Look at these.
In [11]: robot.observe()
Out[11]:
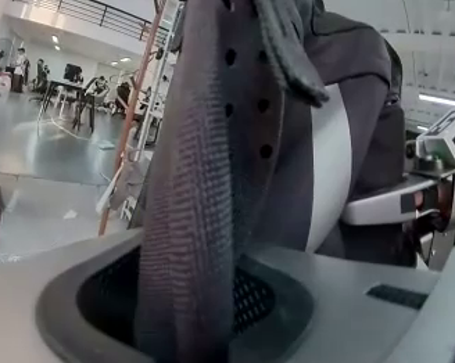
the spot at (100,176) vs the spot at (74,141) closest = the spot at (100,176)
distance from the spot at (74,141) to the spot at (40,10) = 5.48 metres
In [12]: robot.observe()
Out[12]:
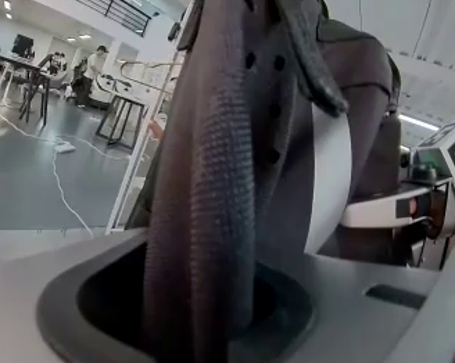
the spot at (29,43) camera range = 2.42 metres
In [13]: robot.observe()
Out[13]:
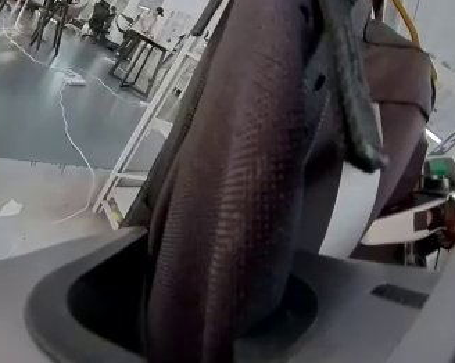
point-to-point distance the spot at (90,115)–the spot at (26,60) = 1.02 metres
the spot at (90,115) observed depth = 1.24 metres
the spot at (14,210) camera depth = 0.69 metres
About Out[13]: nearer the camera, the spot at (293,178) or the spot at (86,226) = the spot at (293,178)
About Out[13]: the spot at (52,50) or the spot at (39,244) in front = the spot at (39,244)
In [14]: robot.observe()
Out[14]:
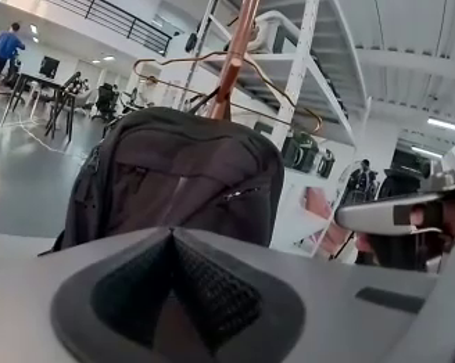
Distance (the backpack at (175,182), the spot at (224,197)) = 0.07 metres
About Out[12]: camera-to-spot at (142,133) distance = 1.00 metres
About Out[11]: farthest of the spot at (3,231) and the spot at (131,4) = the spot at (131,4)
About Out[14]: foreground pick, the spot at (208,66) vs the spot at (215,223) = the spot at (215,223)
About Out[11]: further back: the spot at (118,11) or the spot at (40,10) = the spot at (118,11)
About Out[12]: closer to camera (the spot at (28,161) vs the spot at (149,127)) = the spot at (149,127)
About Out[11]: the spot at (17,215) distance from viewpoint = 1.13 metres
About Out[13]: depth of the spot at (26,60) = 1.11 metres
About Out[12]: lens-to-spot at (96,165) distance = 1.82 metres
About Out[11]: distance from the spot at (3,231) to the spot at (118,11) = 7.14 metres
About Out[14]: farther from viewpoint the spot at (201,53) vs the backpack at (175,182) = the spot at (201,53)
